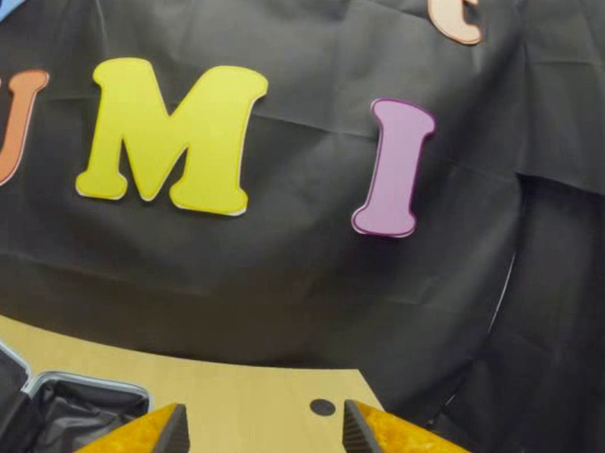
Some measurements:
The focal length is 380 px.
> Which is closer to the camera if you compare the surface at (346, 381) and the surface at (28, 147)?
the surface at (28, 147)
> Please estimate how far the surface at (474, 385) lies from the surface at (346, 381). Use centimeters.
45.5 cm
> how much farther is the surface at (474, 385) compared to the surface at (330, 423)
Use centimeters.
30.9 cm
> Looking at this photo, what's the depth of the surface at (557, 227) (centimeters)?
84.5 cm
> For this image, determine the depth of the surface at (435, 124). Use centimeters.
79.7 cm
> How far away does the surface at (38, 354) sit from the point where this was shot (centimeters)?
60.4 cm
